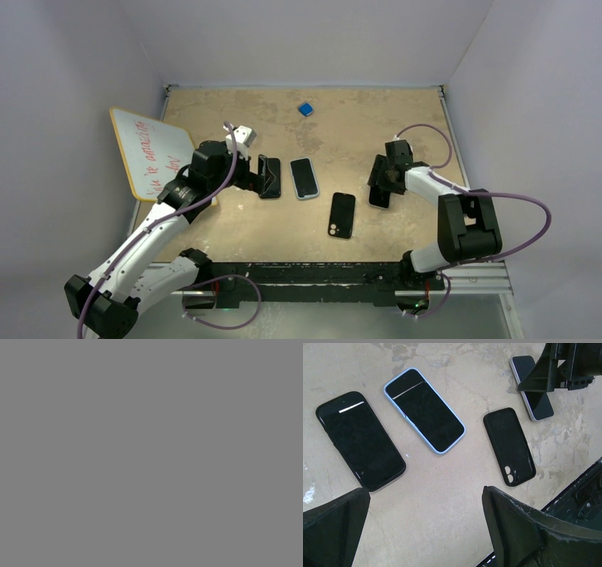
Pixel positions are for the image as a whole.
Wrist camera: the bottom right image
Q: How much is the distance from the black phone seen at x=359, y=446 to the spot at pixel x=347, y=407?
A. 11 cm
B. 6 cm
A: B
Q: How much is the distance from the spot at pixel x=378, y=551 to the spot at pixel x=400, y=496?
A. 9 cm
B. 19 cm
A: A
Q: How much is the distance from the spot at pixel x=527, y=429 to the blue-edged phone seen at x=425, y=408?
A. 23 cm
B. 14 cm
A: A
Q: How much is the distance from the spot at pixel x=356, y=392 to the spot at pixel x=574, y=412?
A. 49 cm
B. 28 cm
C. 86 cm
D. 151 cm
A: A
